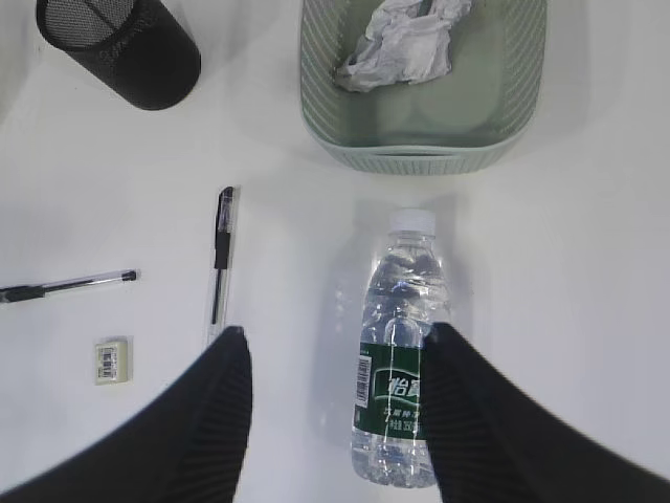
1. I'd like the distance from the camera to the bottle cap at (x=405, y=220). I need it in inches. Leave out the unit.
13.9
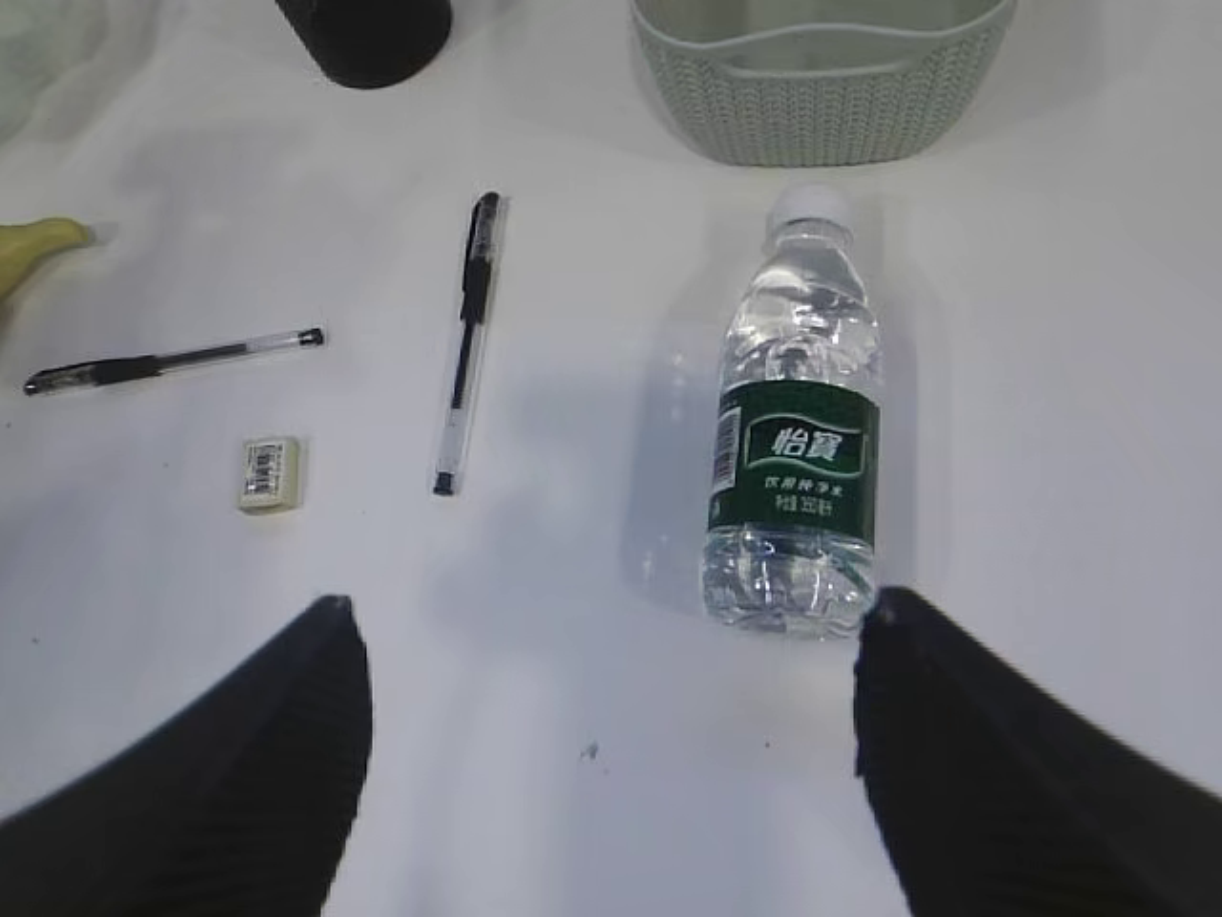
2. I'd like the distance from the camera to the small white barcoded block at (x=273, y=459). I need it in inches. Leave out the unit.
16.3
